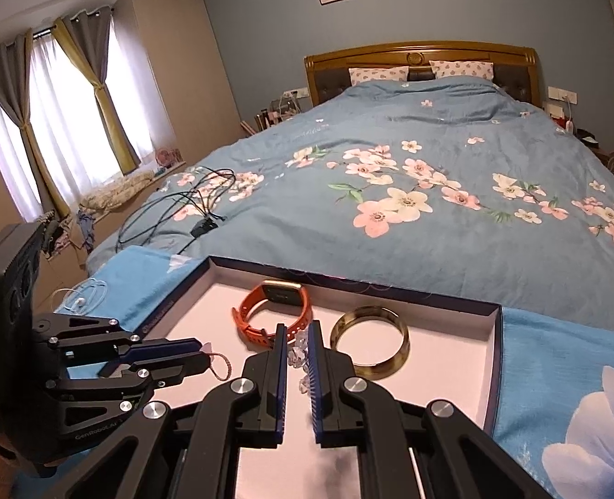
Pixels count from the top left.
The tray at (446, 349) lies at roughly 18.8cm from the camera.
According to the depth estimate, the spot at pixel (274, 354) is 9.5cm from the camera.
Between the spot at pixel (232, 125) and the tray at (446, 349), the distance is 298.9cm.
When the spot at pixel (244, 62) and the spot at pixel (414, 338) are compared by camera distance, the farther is the spot at pixel (244, 62).
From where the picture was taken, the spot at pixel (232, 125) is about 268.9cm away.
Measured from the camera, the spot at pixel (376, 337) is 21.4cm away.
